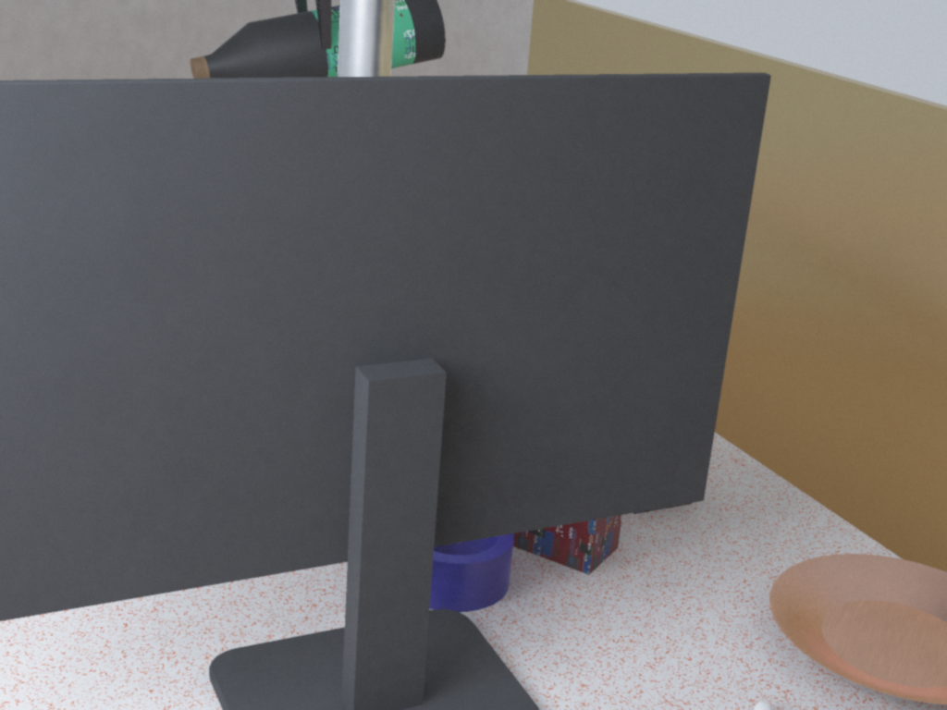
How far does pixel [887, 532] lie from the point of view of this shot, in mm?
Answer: 1724
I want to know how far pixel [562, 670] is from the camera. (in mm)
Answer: 1046
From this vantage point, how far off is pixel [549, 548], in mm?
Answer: 1196
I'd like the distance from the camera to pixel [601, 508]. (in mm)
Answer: 1013
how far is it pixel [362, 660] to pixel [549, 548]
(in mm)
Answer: 302
